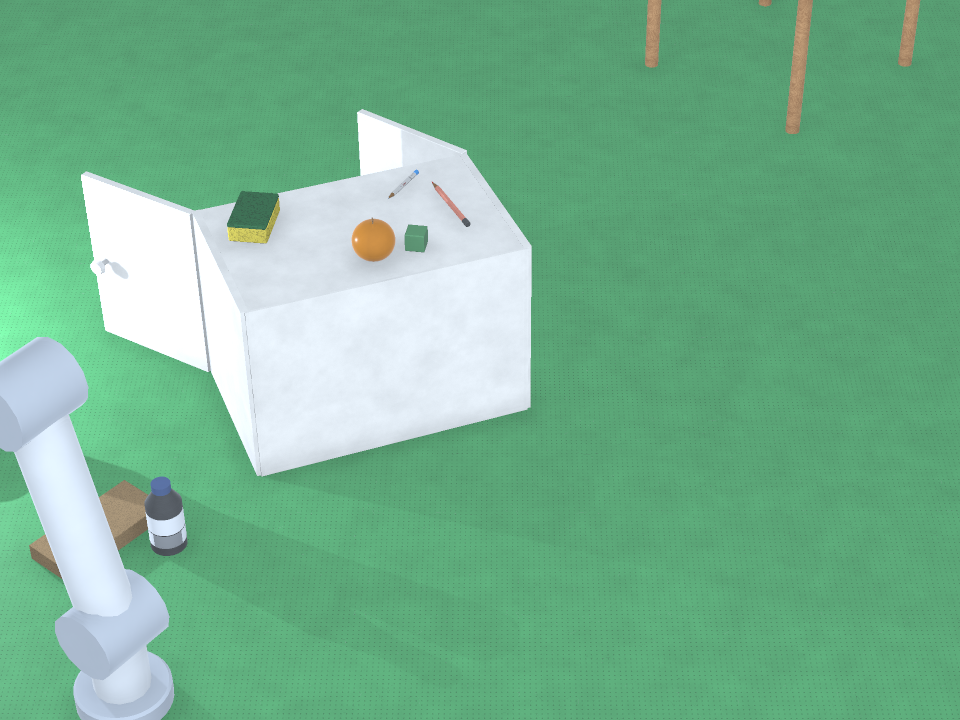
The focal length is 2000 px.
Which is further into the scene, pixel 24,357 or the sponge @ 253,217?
sponge @ 253,217
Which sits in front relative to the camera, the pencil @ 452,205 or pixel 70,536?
pixel 70,536
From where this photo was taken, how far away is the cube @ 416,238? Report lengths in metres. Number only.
3.1
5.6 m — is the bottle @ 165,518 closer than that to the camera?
Yes
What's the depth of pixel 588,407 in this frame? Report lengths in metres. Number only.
3.4
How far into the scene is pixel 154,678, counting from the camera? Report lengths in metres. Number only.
2.8
